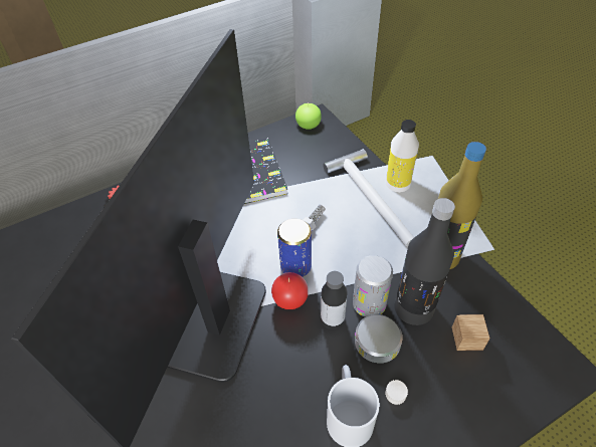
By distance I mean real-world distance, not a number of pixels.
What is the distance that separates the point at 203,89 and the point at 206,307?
1.226 ft

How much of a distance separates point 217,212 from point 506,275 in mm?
1458

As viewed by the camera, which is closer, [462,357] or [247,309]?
[462,357]

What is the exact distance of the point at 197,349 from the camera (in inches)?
36.47

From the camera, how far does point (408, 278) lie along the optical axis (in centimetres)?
87.0

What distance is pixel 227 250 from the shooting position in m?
1.085

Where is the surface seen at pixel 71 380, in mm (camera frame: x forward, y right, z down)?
(544, -249, 172)

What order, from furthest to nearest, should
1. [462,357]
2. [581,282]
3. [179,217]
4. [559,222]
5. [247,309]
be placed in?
[559,222], [581,282], [247,309], [462,357], [179,217]

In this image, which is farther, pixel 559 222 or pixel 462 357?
pixel 559 222

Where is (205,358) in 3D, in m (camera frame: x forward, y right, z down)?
(0.915, -0.170, 0.248)

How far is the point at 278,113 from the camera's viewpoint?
1593 millimetres

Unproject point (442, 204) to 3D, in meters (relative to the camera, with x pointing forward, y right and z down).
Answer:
(0.754, 0.218, -0.029)

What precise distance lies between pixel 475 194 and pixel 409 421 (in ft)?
1.337

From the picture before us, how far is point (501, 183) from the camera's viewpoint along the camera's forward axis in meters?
2.279

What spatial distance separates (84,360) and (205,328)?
1.312ft

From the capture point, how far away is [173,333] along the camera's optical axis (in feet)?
2.602

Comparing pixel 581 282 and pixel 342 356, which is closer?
pixel 342 356

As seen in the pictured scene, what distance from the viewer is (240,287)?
3.316 ft

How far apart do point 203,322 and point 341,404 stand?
30.1 cm

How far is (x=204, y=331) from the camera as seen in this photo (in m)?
0.949

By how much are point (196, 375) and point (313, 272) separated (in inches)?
12.20

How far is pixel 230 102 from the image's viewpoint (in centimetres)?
83.8

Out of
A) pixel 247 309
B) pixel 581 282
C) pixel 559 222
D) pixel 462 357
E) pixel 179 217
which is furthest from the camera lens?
pixel 559 222
